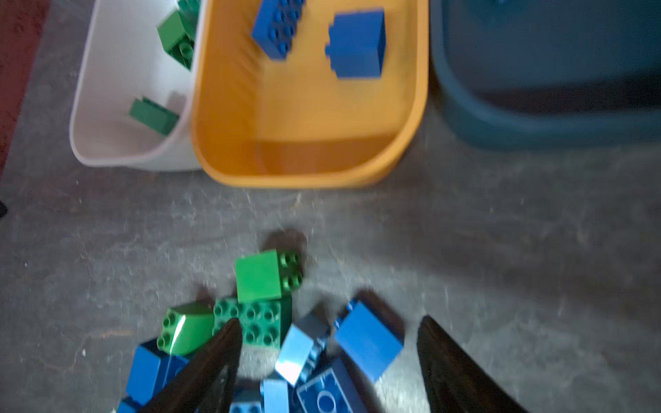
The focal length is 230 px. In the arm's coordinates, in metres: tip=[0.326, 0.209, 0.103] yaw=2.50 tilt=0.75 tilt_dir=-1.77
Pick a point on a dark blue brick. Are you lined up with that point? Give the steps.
Dark blue brick: at (368, 341)
Where the gripper would land if lowered vertically: (368, 294)
Gap right in the image ≈ 0.002 m
Gap up in the image ≈ -0.027 m
Image right, in the arm's axes = (cos(yaw), sin(yaw)) = (cos(2.50), sin(2.50)) = (-0.801, 0.598)
Image up, in the arm's axes = (-sin(yaw), cos(yaw)) = (-0.598, -0.801)
Move = gap right × image right + gap up × image up = 0.002 × (-0.801, 0.598) + (-0.027) × (-0.598, -0.801) = (0.015, 0.023) m
Target = tip + move = (0.326, 0.209) + (0.015, 0.023) = (0.341, 0.232) m
Length of the move = √(0.015² + 0.023²) = 0.027 m
Lined up (within 0.02 m)? 0.027 ≥ 0.02, so no
